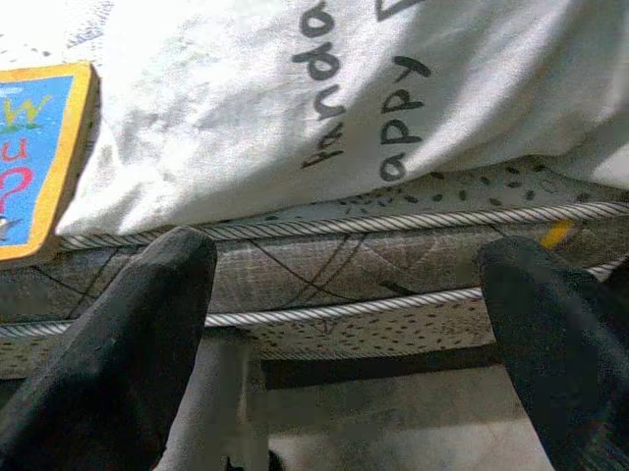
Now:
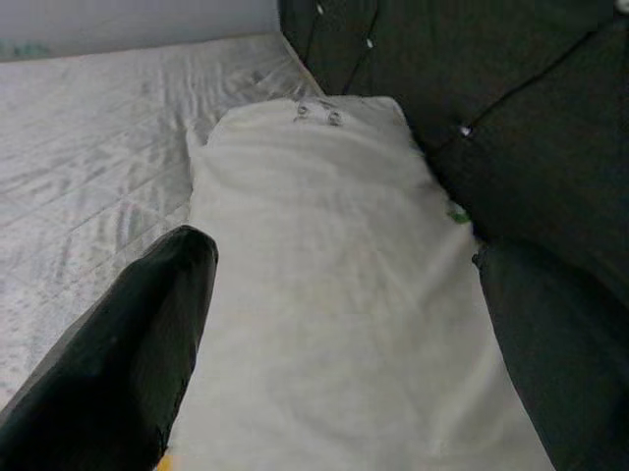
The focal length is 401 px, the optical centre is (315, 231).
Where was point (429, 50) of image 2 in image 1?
out of view
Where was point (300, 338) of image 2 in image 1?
out of view
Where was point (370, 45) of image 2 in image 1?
out of view
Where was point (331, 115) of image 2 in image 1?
out of view
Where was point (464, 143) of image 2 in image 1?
out of view
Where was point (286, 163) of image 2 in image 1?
out of view
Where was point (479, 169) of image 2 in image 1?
out of view
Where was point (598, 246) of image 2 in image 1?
out of view
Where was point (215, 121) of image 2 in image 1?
out of view
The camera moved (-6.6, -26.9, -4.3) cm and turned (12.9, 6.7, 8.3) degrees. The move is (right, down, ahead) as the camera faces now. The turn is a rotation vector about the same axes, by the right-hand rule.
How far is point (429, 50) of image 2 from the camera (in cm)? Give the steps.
In image 1: out of view, so can't triangulate
Depth ≈ 51.3 cm
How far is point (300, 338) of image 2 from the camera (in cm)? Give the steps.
In image 1: out of view, so can't triangulate
Depth ≈ 31.1 cm
